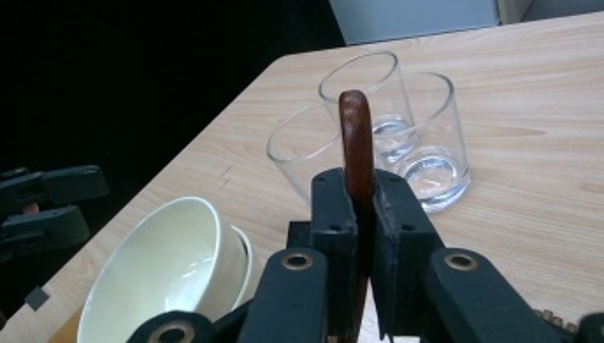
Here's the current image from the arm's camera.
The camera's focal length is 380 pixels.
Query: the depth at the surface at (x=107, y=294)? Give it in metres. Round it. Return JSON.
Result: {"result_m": 0.28}
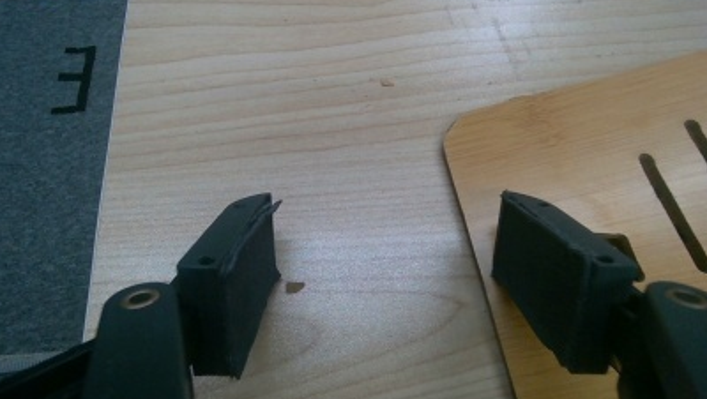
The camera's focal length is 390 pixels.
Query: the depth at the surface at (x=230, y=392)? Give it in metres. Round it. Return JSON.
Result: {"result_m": 0.09}
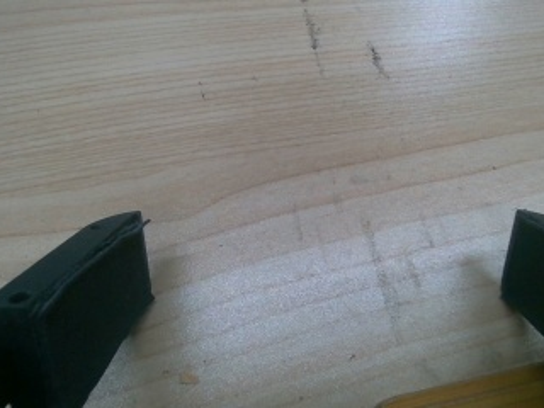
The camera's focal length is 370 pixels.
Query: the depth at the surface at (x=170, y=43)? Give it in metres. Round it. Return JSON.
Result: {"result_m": 0.14}
